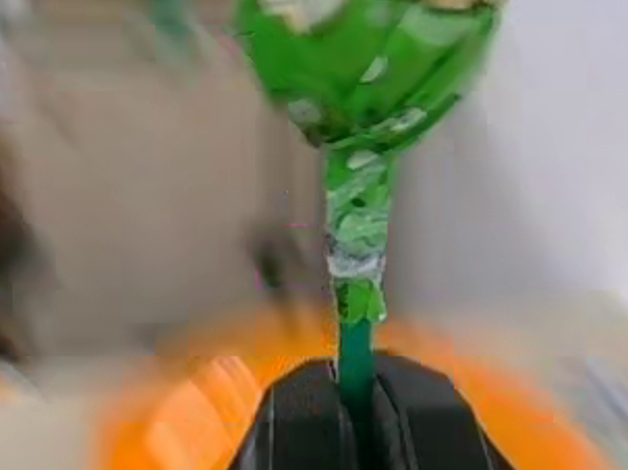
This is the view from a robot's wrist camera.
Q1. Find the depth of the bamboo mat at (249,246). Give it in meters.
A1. not visible

Q2. Give the pixel coordinates of the green lollipop.
A2. (372,3)

